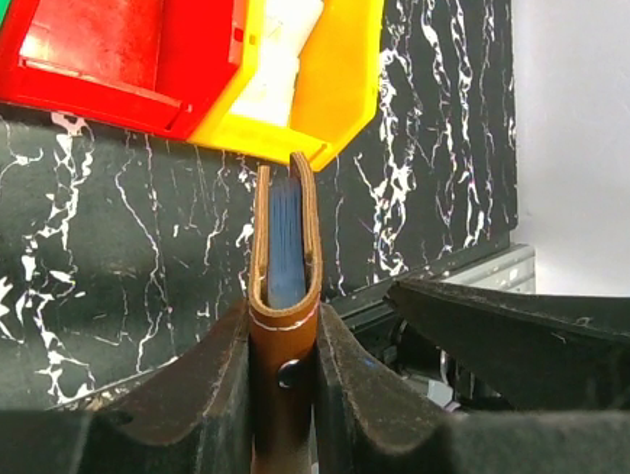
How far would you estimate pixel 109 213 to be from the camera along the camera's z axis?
35.3cm

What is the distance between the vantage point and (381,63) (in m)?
0.534

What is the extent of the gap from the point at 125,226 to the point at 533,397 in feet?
0.902

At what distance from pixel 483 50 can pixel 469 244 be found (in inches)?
8.79

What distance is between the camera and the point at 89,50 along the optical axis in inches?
13.09

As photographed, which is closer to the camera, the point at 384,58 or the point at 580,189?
the point at 384,58

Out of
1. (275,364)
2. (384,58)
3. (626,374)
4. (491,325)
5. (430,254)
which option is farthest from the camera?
(430,254)

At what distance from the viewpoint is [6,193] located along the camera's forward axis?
12.15 inches

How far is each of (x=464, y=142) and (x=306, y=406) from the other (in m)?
0.569

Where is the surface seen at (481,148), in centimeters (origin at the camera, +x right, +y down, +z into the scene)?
(19.4, -10.3, 67.3)

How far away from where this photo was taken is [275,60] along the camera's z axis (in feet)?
1.398

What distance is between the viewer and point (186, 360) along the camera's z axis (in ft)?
0.322

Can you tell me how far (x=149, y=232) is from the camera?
373 mm

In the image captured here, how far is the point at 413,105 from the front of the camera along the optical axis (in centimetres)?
57.2

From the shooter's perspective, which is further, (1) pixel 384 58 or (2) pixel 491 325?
(1) pixel 384 58

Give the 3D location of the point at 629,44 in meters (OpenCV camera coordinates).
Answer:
(0.348, -0.214, 0.642)

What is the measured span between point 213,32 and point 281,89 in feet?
0.371

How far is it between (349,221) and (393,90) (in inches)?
5.36

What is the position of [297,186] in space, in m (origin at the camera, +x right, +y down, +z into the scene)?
(-0.005, -0.013, 0.146)

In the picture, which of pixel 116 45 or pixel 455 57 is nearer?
pixel 116 45

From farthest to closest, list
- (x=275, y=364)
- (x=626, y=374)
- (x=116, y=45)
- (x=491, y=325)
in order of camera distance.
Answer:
(x=116, y=45) > (x=491, y=325) > (x=626, y=374) > (x=275, y=364)

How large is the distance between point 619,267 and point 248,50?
1.868ft

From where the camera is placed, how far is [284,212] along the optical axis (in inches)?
5.41
